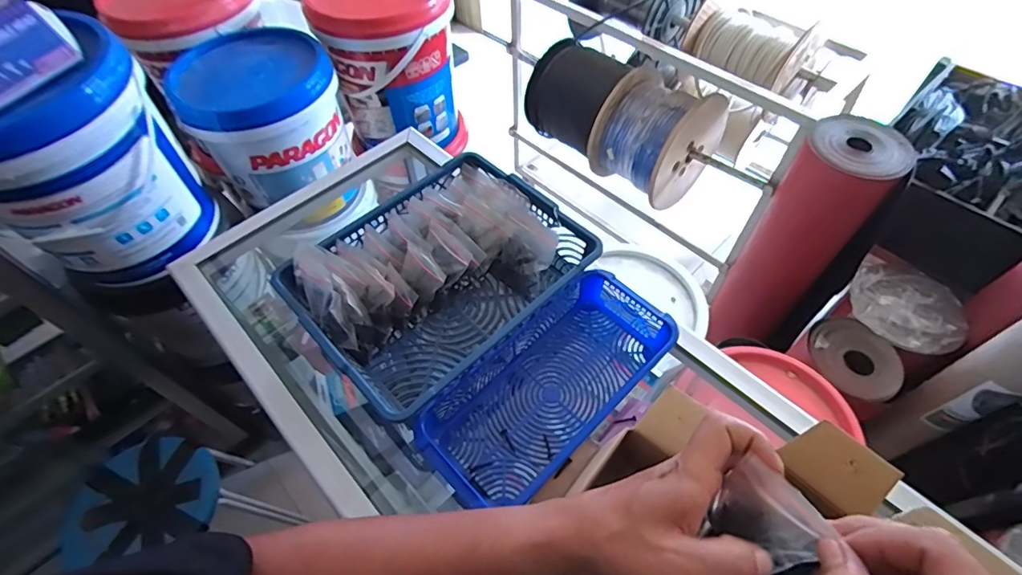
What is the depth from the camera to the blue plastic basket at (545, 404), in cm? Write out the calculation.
Edges: (639, 295), (449, 484)
True span across the line of sight ≈ 27.4 cm
Span in the image = √((639 - 449)² + (484 - 295)²) = 268 px
Focal length ≈ 480 px
Distance = focal length · true span / span in the image = 480 · 27.4 / 268 = 49.1 cm
